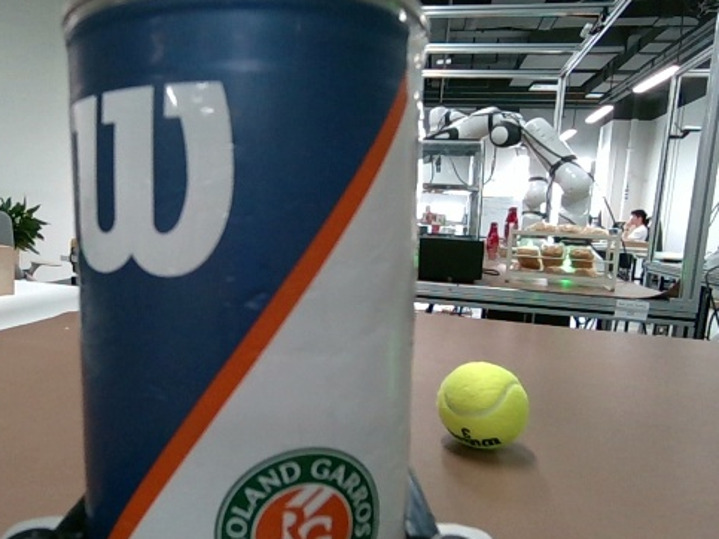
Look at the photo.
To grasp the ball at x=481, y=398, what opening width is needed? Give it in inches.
2.6 inches
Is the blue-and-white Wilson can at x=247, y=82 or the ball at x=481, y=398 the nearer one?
the blue-and-white Wilson can
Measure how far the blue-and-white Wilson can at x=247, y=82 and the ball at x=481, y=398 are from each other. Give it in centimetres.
39.4 centimetres
